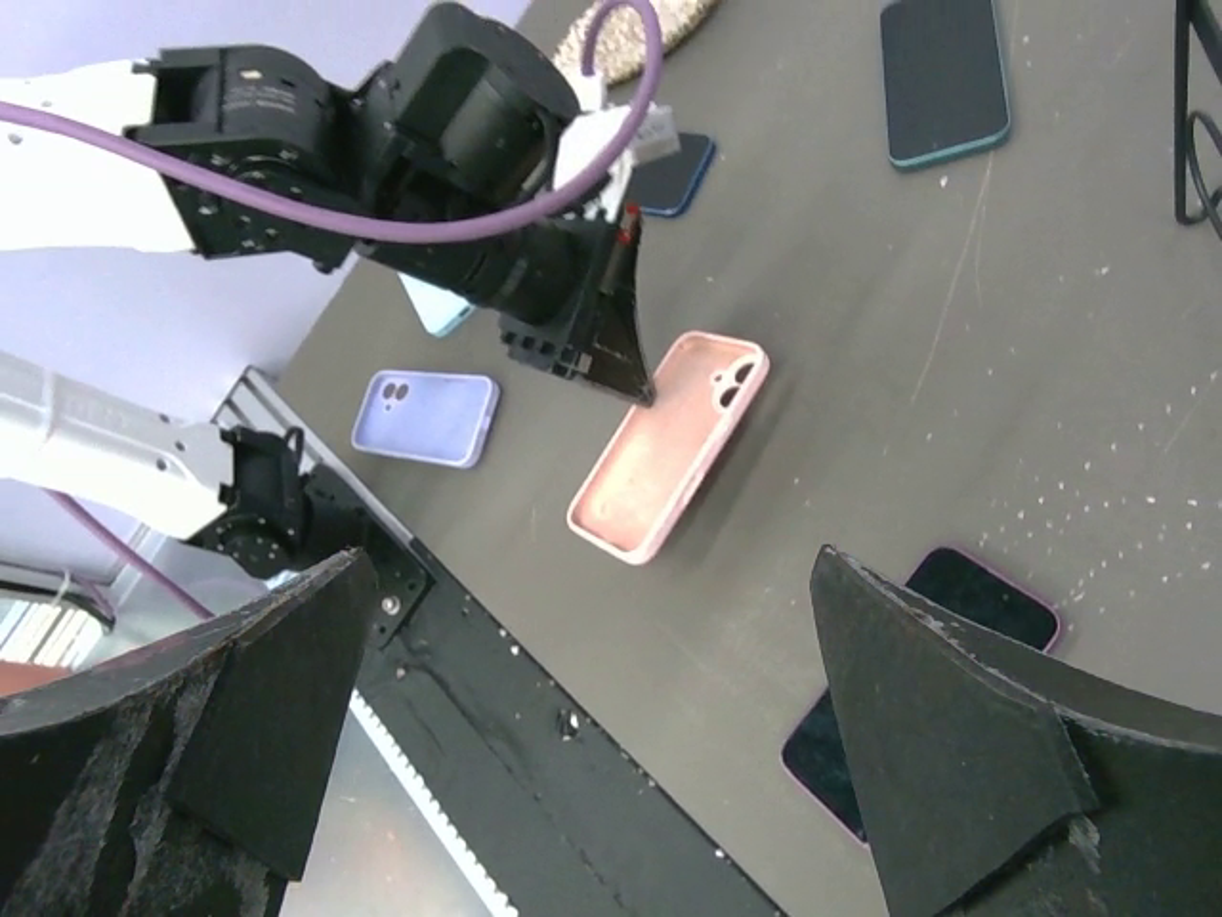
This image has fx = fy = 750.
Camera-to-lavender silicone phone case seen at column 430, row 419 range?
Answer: 25 inches
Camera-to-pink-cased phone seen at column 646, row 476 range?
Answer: 19 inches
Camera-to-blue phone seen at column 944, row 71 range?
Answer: 19 inches
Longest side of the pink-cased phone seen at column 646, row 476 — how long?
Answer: 6 inches
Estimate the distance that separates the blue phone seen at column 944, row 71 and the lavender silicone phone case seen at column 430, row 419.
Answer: 18 inches
